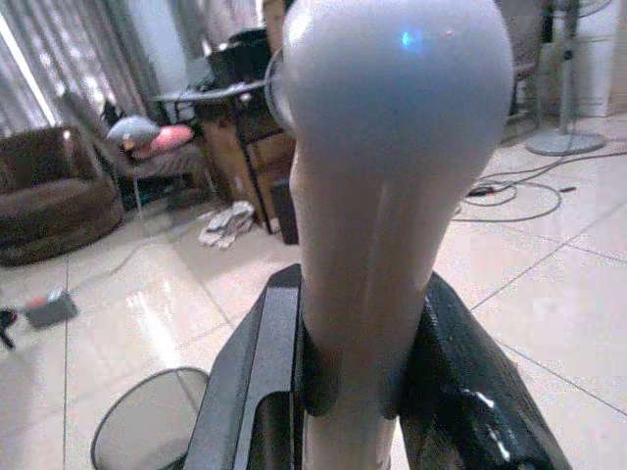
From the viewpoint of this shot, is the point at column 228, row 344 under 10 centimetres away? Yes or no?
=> Yes.
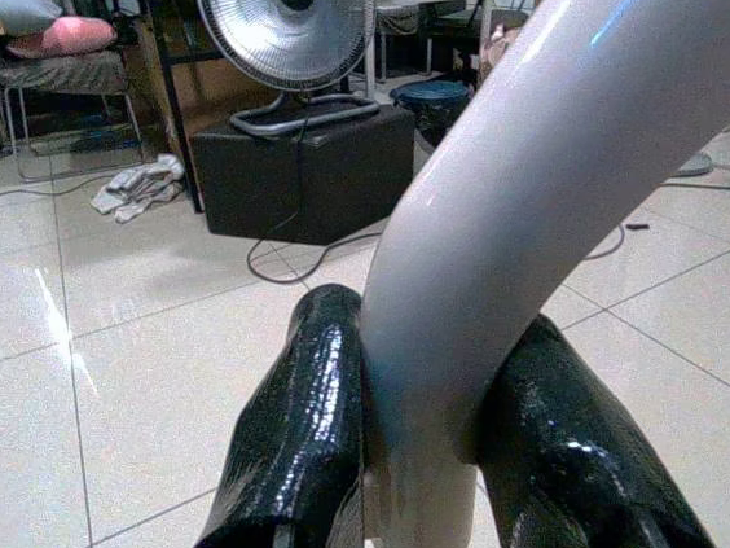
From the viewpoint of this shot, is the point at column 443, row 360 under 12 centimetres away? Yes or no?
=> Yes.
